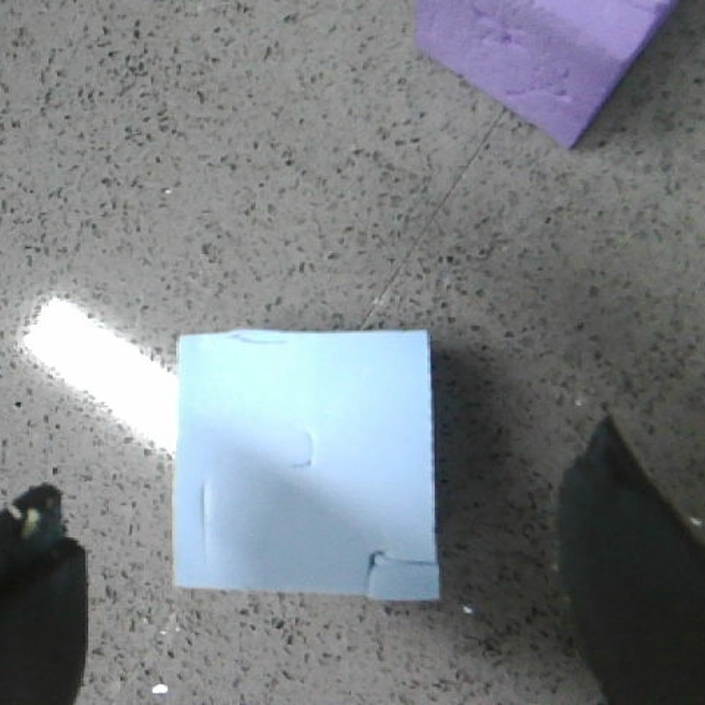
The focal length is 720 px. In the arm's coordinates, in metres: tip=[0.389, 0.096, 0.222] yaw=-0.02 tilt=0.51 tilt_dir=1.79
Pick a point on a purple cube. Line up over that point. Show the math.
Purple cube: pixel (550, 58)
Where the gripper would land: (344, 502)
Error right in the image ≈ 0.055 m
Error up in the image ≈ 0.110 m
Image right, in the arm's axes = (cos(yaw), sin(yaw)) = (cos(-0.02), sin(-0.02)) = (1.000, -0.020)
Image up, in the arm's axes = (-sin(yaw), cos(yaw)) = (0.020, 1.000)
Move = error right · image right + error up · image up = 0.055 · (1.000, -0.020) + 0.110 · (0.020, 1.000) = (0.057, 0.109) m
New position = tip + move = (0.389, 0.096) + (0.057, 0.109) = (0.446, 0.205) m
Length of the move = √(0.057² + 0.109²) = 0.123 m
Already lined up (within 0.02 m)? 0.123 ≥ 0.02, so no
